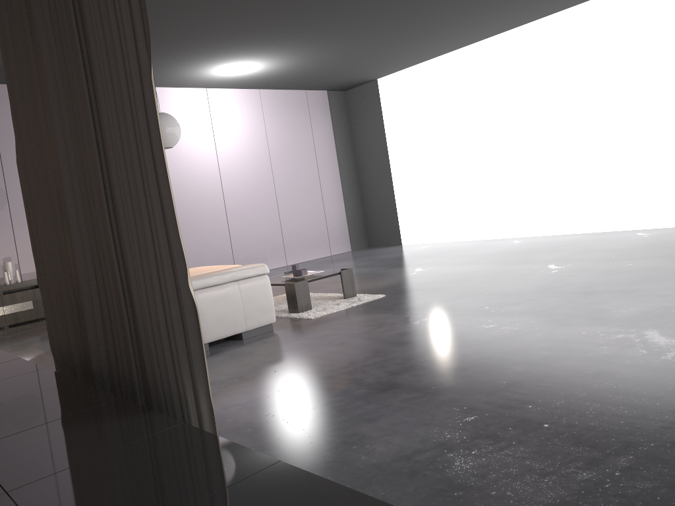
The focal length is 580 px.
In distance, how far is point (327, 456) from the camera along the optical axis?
2117mm

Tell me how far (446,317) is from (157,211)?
2554mm

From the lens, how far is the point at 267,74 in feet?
29.0

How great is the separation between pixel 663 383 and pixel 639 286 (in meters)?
2.00

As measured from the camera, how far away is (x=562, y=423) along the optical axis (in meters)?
2.10

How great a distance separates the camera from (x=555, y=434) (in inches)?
79.4

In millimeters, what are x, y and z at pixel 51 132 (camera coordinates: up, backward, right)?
(447, -2851, -1395)

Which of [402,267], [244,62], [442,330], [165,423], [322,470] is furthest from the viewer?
[244,62]

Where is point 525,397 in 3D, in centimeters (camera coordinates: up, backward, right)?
(-71, -239, 77)

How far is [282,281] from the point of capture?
5.45m

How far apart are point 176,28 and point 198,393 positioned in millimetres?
5089

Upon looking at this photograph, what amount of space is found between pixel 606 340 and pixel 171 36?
5389 mm

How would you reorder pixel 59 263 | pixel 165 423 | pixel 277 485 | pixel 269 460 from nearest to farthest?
pixel 277 485 < pixel 269 460 < pixel 165 423 < pixel 59 263

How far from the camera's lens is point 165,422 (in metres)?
1.84

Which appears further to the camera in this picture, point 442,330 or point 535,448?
point 442,330

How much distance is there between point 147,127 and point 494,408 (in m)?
1.71

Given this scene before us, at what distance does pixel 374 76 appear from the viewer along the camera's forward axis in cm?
1017

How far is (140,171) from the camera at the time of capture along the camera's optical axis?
2179mm

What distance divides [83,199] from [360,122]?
8553mm

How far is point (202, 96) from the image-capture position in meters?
9.05

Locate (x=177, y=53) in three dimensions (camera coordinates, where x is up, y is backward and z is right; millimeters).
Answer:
(2068, -7052, -1931)

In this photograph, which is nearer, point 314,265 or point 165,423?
point 165,423
